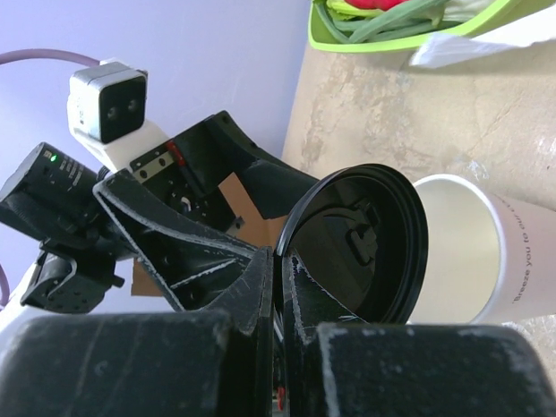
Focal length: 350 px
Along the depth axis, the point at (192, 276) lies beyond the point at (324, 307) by 13.5 cm.
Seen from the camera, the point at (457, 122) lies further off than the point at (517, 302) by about 15.1 cm.
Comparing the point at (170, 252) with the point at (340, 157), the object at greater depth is the point at (340, 157).
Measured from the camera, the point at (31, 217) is 26.6 cm away.
